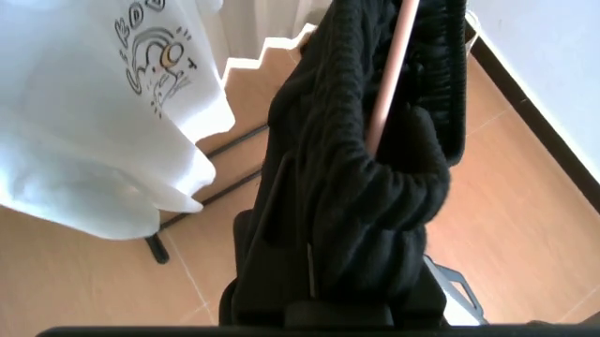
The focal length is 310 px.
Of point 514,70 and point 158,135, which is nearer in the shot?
point 158,135

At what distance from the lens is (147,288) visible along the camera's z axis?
108.7cm

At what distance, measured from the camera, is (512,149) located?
1407mm

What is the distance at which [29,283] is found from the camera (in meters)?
1.063

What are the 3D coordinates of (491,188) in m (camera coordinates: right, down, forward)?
(0.882, 0.090, 1.345)

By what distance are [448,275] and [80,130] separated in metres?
1.120

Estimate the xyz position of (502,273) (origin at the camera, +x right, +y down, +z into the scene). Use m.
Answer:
(0.855, 0.437, 1.234)

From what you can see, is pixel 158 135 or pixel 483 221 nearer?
pixel 158 135

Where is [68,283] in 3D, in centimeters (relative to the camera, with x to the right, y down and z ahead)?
(-81.3, 41.2, 107.2)

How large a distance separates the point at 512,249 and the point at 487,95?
0.735 meters

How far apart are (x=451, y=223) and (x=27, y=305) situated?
1636 millimetres

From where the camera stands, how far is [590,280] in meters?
1.245

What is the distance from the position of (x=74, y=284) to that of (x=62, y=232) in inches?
7.81

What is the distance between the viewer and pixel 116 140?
415 millimetres

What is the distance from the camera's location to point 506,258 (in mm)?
1255

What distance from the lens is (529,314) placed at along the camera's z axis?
1.187 meters

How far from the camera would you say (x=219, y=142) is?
1.265m

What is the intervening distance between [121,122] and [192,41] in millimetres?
217

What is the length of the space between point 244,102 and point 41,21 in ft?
3.478

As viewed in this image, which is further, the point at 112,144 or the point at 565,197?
the point at 565,197

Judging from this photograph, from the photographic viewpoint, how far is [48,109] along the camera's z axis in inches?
11.99
